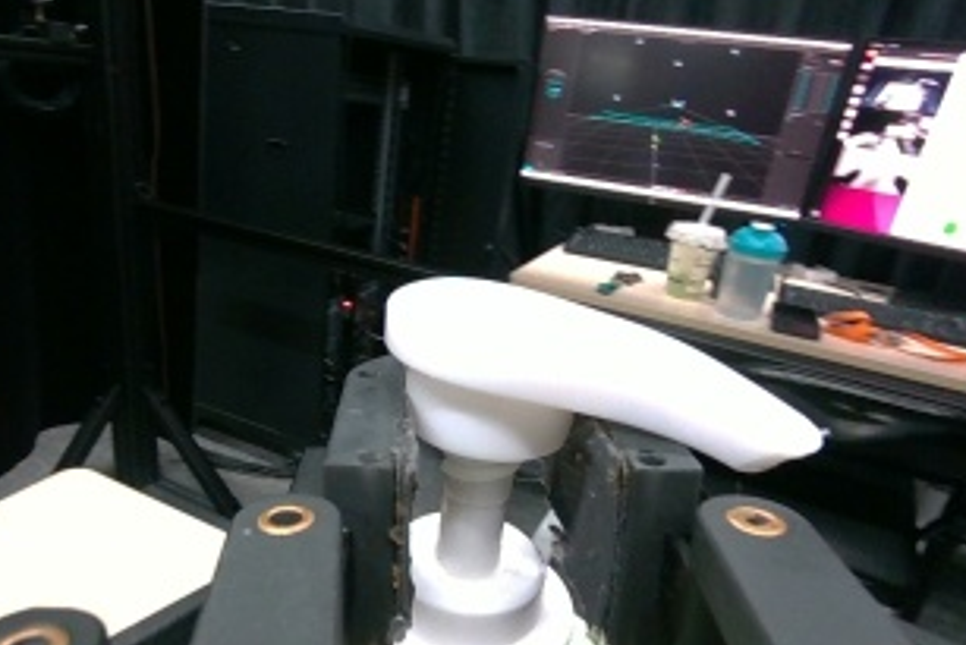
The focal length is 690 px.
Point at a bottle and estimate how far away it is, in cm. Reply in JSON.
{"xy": [756, 253], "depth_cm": 113.3}
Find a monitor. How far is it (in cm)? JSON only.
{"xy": [668, 105], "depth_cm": 145.3}
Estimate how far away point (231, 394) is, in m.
1.886
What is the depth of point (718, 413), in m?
0.080
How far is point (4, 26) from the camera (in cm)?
131.5
